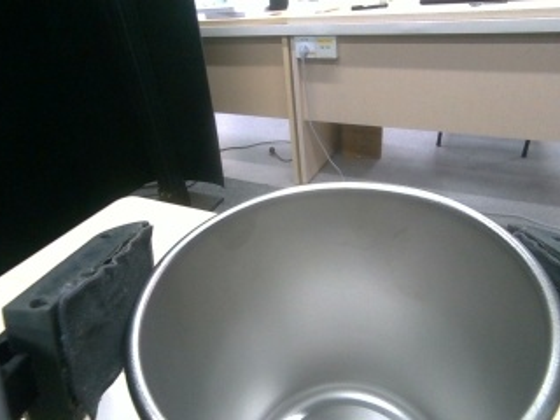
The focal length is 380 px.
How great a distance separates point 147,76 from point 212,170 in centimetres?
42.6

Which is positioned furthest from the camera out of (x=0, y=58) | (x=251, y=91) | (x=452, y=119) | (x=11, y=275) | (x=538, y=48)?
(x=251, y=91)

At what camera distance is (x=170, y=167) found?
4.944 ft

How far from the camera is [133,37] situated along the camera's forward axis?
123.2cm

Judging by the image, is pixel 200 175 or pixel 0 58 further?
pixel 200 175

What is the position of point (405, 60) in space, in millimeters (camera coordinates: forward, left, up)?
(1419, -473, 565)

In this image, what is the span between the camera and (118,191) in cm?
141.1

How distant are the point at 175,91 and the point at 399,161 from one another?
1.198 m

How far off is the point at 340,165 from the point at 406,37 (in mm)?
770

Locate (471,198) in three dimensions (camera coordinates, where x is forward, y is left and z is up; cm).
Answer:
(164.7, -84.3, 5.0)

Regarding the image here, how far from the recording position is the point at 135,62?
1.251 meters

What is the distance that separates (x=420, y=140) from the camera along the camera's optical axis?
2177 mm

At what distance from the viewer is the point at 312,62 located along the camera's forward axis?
5.225 ft

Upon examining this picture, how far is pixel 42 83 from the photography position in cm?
110.0

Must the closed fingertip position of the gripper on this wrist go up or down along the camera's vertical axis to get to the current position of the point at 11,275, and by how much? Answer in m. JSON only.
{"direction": "down", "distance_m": 0.073}

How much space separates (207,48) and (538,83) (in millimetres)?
1358

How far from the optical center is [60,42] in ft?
3.669

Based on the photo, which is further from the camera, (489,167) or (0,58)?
(489,167)

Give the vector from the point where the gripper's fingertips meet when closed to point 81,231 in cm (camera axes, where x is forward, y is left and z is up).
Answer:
(41.8, 28.5, -2.4)

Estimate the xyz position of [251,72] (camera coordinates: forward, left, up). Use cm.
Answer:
(173.6, 13.0, 62.7)

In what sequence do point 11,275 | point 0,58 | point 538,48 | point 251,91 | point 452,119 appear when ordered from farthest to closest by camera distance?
point 251,91
point 452,119
point 538,48
point 0,58
point 11,275

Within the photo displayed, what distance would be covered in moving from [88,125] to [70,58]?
0.204 meters

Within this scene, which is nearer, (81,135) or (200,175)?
(81,135)

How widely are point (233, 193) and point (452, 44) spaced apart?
1.128 meters

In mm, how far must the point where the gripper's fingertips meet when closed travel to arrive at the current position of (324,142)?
1898

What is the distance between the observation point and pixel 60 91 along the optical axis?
3.760ft

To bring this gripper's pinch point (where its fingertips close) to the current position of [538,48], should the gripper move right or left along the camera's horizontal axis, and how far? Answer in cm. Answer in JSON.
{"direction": "right", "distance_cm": 83.0}
